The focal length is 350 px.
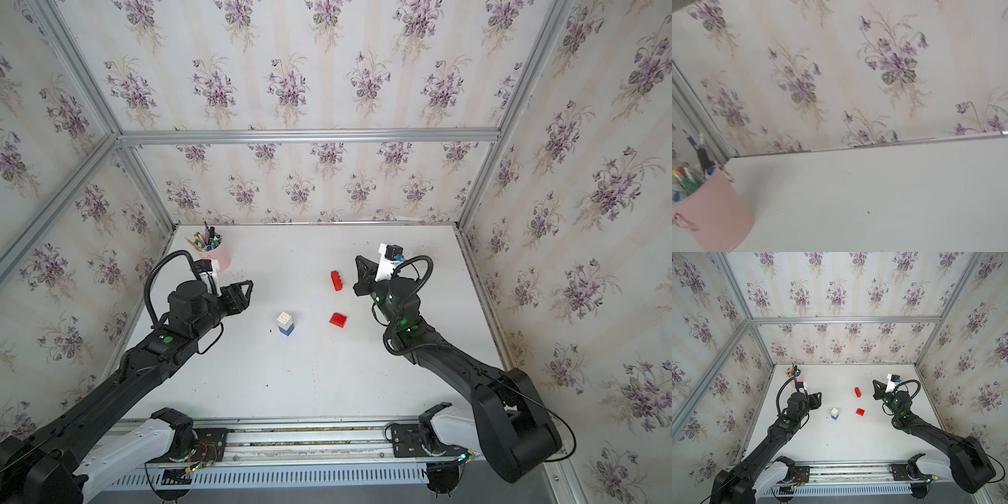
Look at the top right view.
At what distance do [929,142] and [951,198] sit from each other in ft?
0.432

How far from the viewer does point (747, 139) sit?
0.887 meters

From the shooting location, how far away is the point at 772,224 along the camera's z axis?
59.7cm

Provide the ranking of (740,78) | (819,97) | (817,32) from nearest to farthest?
(817,32) < (819,97) < (740,78)

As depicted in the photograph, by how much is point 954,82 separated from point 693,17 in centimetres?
54.7

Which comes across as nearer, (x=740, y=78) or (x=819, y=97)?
(x=819, y=97)

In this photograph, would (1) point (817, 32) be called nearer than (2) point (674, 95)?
Yes

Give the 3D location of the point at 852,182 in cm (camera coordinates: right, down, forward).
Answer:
(2.2, 8.5, 58.4)

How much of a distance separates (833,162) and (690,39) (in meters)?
0.423

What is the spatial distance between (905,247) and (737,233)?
0.999 ft

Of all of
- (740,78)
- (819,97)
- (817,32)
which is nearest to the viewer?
(817,32)

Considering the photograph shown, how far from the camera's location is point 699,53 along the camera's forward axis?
790 millimetres

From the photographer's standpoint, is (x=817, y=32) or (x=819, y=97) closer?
(x=817, y=32)

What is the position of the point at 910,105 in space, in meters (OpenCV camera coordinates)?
(0.129, -0.036, 0.626)

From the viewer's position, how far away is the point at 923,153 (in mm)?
562

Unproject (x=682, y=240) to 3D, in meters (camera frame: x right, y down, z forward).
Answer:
(-0.296, 0.199, 0.680)

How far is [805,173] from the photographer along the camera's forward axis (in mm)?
675

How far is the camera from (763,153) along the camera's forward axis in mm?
883

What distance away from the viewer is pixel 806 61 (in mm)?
672

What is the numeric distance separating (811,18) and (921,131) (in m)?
0.279

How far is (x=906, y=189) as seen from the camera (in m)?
0.514

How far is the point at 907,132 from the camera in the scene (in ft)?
2.160

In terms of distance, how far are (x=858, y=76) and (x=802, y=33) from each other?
5.07 inches
